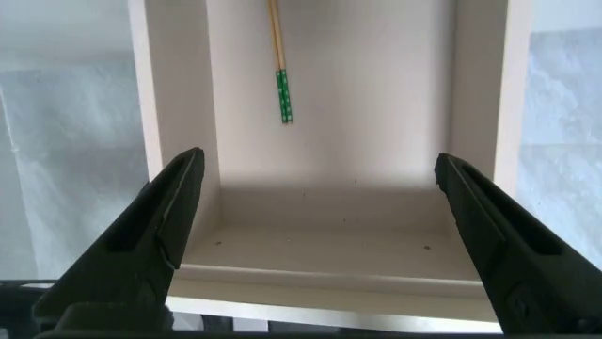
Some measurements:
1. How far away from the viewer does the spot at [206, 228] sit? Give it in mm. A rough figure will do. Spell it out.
four hundred twenty-three millimetres
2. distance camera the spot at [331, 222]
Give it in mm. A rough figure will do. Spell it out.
four hundred fifty-four millimetres
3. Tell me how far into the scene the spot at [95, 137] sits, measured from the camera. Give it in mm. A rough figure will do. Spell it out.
nine hundred seven millimetres
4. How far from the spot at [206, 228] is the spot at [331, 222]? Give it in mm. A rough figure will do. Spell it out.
one hundred seventy-eight millimetres
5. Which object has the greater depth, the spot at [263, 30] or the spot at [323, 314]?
the spot at [263, 30]
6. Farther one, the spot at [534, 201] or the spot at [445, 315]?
the spot at [534, 201]
